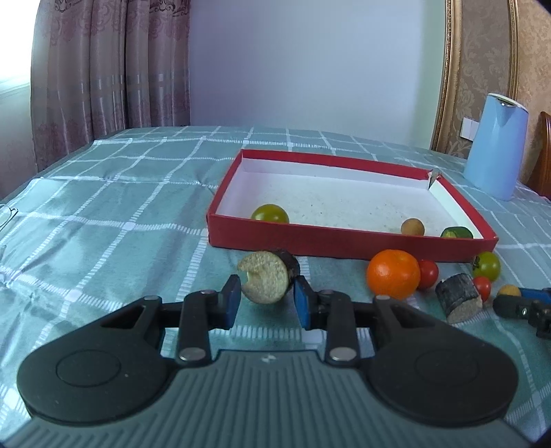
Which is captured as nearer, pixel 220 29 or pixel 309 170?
pixel 309 170

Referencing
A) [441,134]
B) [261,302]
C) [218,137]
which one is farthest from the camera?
[441,134]

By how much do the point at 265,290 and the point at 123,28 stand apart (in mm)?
1090

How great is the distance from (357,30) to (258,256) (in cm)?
115.1

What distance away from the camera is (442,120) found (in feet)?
2.656

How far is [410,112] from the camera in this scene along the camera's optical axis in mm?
940

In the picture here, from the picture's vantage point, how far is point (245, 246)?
0.708 feet

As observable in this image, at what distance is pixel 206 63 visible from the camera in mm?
1090

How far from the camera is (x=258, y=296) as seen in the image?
0.434ft

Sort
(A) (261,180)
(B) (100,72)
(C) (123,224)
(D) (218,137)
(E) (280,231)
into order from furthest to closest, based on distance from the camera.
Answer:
1. (B) (100,72)
2. (D) (218,137)
3. (A) (261,180)
4. (C) (123,224)
5. (E) (280,231)

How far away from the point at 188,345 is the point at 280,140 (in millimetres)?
521

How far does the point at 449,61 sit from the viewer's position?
2.227 feet

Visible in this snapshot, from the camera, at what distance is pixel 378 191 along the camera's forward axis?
13.25 inches

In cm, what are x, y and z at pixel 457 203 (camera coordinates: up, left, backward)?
(2.2, -26.7, -29.1)

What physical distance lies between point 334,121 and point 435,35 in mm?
662

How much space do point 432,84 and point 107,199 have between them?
1.214 meters

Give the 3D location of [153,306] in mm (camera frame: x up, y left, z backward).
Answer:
(-33, 43, -84)

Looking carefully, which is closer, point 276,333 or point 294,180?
point 276,333

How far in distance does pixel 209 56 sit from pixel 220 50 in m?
0.064

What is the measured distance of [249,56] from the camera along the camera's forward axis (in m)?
1.025

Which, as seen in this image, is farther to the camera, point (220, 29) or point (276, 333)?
point (220, 29)

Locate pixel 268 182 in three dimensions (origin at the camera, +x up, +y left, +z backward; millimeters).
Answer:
(48, 0, -338)

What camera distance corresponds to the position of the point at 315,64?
975 millimetres
